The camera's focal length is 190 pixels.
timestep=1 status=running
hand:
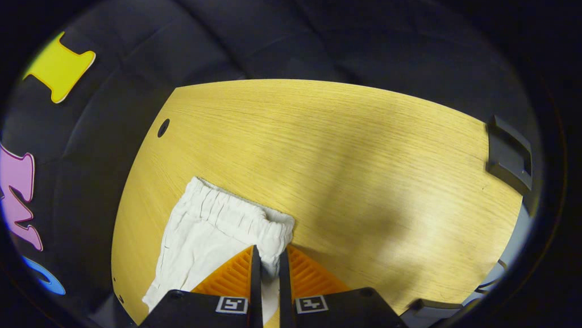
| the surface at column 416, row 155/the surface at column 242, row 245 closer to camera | The surface at column 416, row 155 |
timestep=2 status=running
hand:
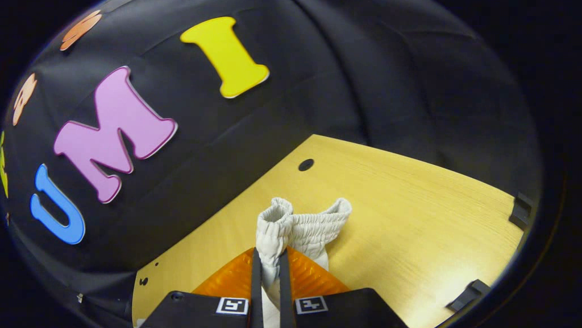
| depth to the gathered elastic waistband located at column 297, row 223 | 6.1 inches |
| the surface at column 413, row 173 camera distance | 12.8 inches |
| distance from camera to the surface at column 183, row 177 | 18.9 inches |
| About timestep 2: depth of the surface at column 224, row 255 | 15.3 inches |
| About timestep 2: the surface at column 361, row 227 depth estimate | 11.4 inches |
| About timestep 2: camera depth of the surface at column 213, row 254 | 16.0 inches |
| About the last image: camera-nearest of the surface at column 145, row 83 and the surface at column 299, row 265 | The surface at column 299, row 265 |
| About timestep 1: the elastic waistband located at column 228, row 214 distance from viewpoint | 6.7 inches |
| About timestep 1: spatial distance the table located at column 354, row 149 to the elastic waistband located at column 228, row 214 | 5.5 inches |
